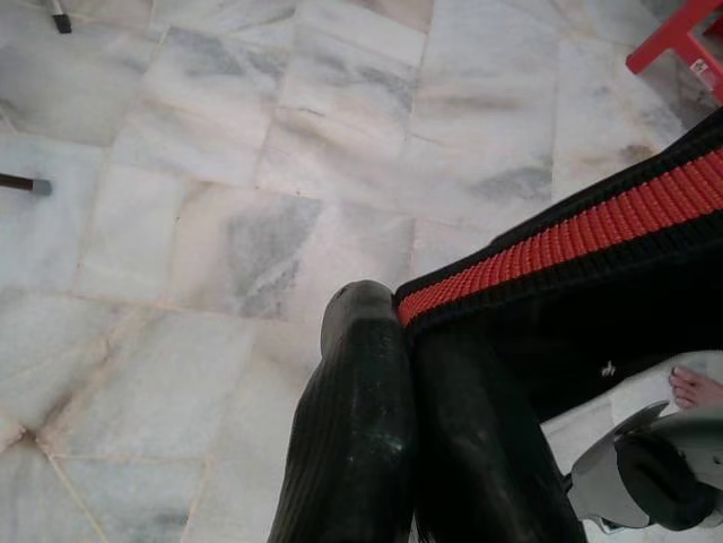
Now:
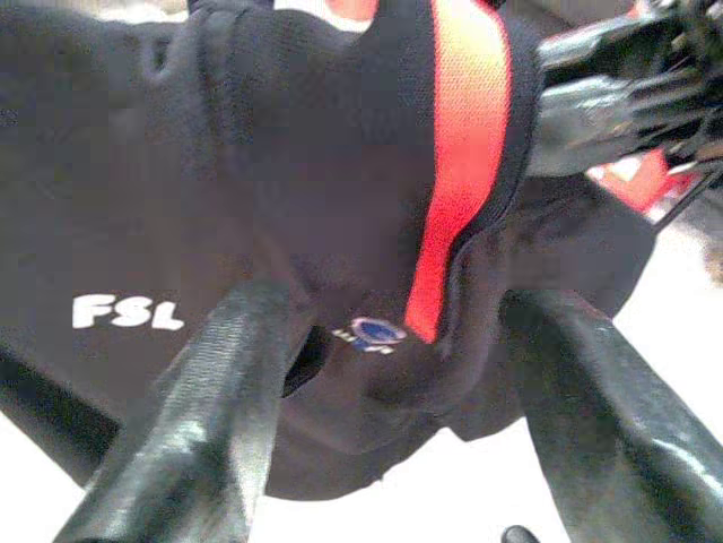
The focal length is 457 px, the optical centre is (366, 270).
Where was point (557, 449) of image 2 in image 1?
on the gripper
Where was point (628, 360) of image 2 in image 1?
on the gripper
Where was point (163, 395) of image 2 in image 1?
on the gripper
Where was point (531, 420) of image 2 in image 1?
on the gripper
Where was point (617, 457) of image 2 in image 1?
on the gripper
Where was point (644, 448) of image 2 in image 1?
on the gripper
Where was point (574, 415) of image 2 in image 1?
on the gripper
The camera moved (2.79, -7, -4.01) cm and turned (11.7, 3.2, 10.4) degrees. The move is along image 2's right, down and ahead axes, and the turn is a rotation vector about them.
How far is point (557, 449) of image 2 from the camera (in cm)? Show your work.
In image 1: it moves with the camera, so can't triangulate
Estimated depth ≈ 7.4 cm
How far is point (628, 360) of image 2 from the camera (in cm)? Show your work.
In image 1: it moves with the camera, so can't triangulate
Estimated depth ≈ 6.5 cm
